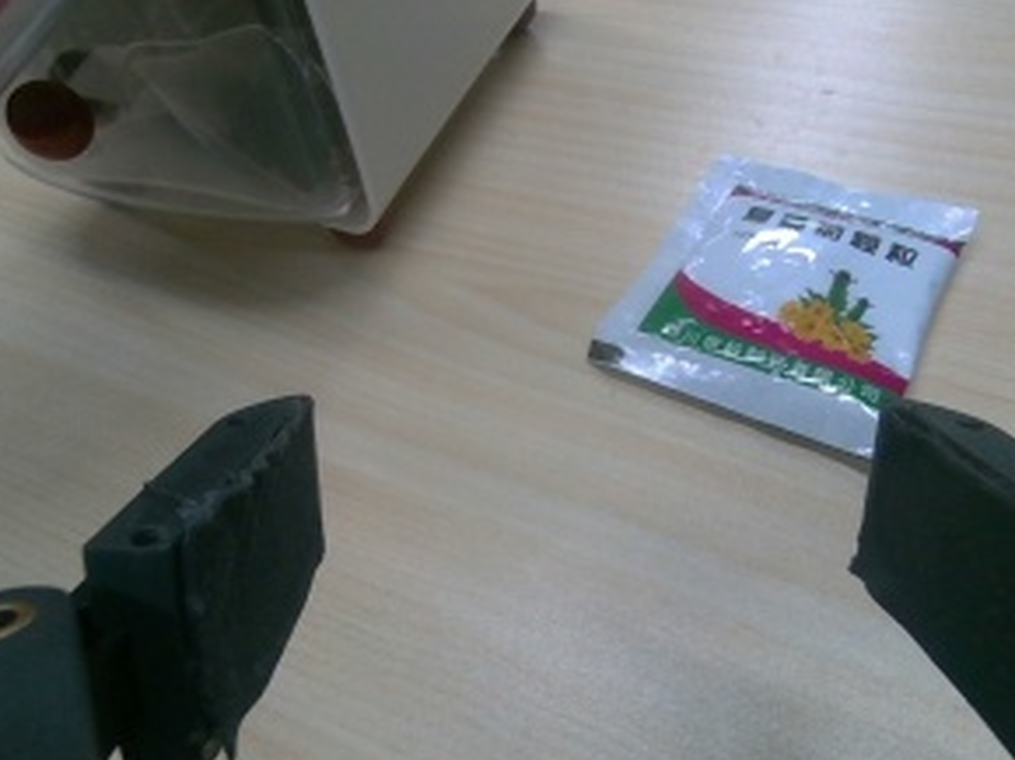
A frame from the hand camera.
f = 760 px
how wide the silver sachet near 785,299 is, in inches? 2.6 inches
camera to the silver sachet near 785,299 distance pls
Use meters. 0.180 meters
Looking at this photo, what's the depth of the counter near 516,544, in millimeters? 157 millimeters
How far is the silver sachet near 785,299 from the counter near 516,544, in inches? 3.4 inches
